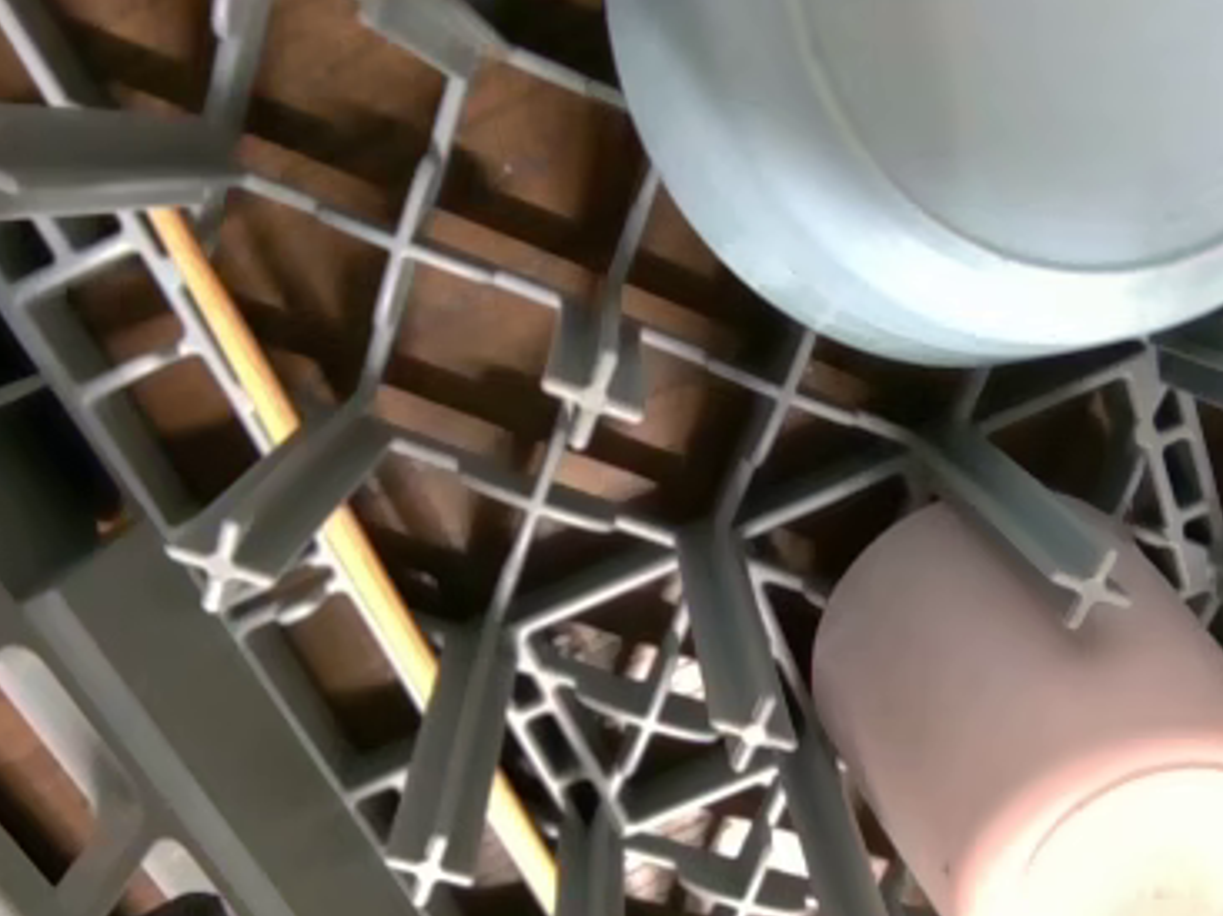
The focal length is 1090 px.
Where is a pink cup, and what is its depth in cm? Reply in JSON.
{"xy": [1077, 763], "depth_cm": 15.0}
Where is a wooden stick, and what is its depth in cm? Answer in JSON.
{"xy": [402, 640], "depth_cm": 22.6}
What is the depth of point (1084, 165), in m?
0.131
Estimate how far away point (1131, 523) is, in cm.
24.1
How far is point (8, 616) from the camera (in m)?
0.171
